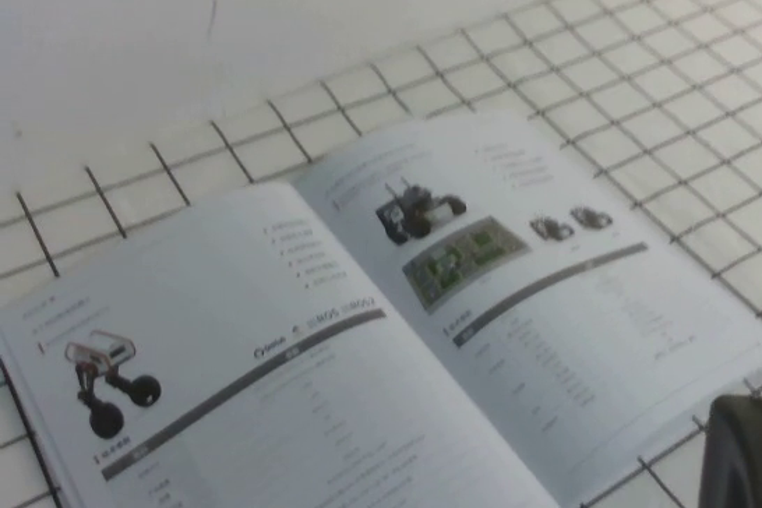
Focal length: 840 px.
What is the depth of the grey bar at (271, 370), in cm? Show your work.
Physical size ~ 17.5 cm
Endpoints: (102, 471), (374, 309)
Size in pixels = sqrt((374 - 102)**2 + (471 - 309)**2) = 317 px
Depth = focal length * physical size / size in pixels = 840 * 17.5 / 317 = 46.4 cm
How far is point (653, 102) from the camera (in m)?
0.735
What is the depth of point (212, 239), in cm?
54.6
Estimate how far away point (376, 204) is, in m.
0.599
